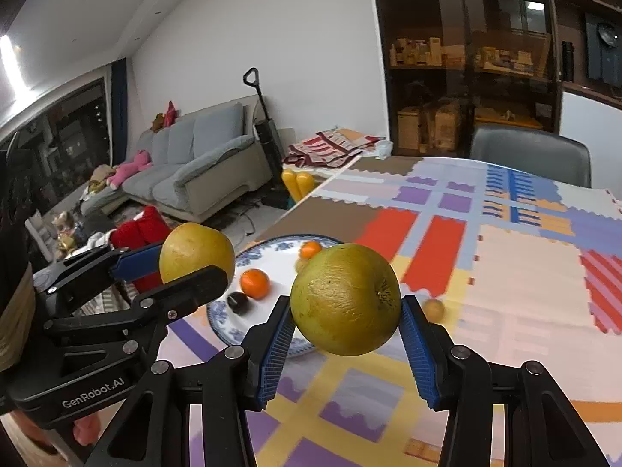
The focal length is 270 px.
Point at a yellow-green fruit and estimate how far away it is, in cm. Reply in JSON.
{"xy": [346, 294], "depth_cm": 9.6}
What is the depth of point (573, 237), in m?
0.342
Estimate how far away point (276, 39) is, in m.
1.538
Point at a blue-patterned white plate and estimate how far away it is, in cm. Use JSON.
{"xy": [274, 257], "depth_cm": 39.6}
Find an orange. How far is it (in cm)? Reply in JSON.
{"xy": [253, 280], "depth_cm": 31.6}
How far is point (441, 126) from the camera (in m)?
1.237
